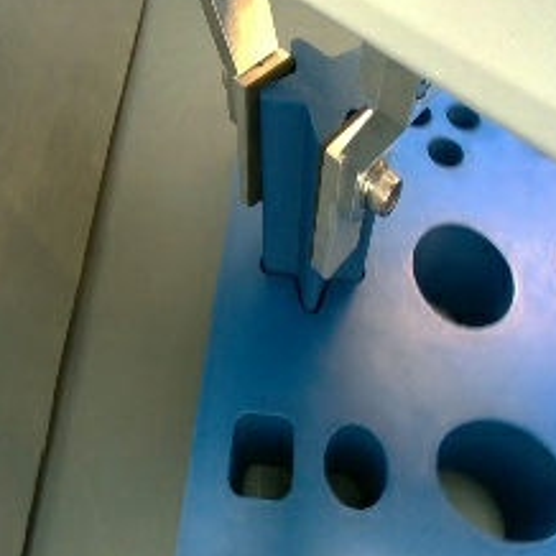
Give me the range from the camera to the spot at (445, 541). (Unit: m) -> 0.126 metres
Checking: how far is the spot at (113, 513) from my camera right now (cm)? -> 17.9 centimetres
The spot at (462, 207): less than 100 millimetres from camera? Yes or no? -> No
